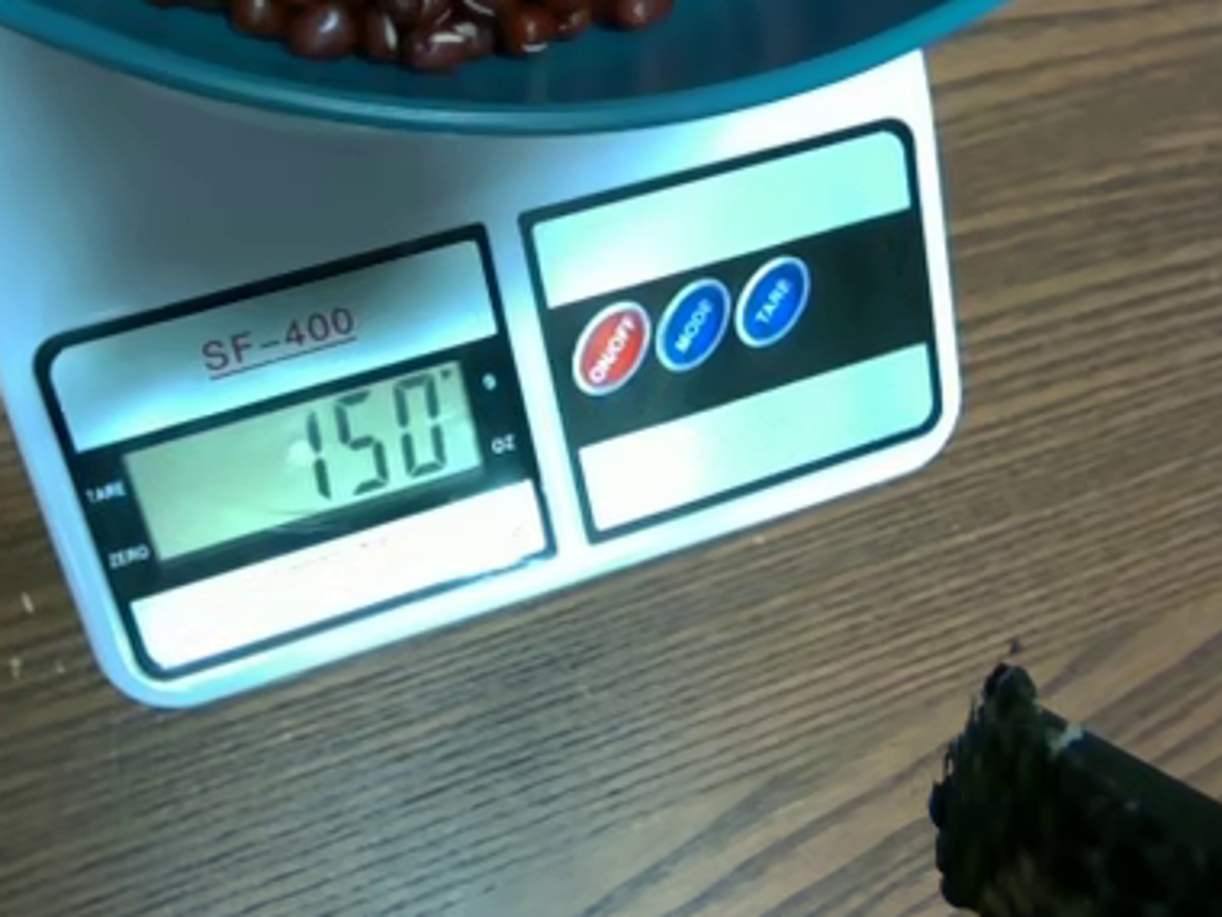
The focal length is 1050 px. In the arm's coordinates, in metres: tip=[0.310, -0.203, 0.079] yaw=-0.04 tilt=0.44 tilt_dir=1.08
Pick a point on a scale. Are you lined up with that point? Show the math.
Scale: at (506, 423)
Going straight down, the gripper lands at: (375, 561)
Error right in the image: about 0.020 m
Error up in the image: about 0.022 m
Image right, in the arm's axes = (cos(yaw), sin(yaw)) = (cos(-0.04), sin(-0.04)) = (0.999, -0.040)
Image up, in the arm's axes = (-sin(yaw), cos(yaw)) = (0.040, 0.999)
Move = error right * image right + error up * image up = 0.020 * (0.999, -0.040) + 0.022 * (0.040, 0.999) = (0.021, 0.021) m
New position = tip + move = (0.310, -0.203) + (0.021, 0.021) = (0.331, -0.182) m
Length of the move = sqrt(0.021^2 + 0.021^2) = 0.030 m
Lined up (within 0.02 m)? 0.030 >= 0.02, so no
